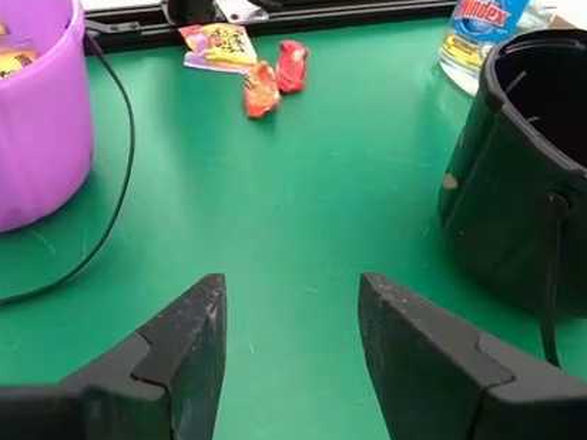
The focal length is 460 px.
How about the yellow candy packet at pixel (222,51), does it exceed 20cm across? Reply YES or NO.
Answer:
NO.
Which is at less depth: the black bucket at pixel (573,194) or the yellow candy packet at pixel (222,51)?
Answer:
black bucket
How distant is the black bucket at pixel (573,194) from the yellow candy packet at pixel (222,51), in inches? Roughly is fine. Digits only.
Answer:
15
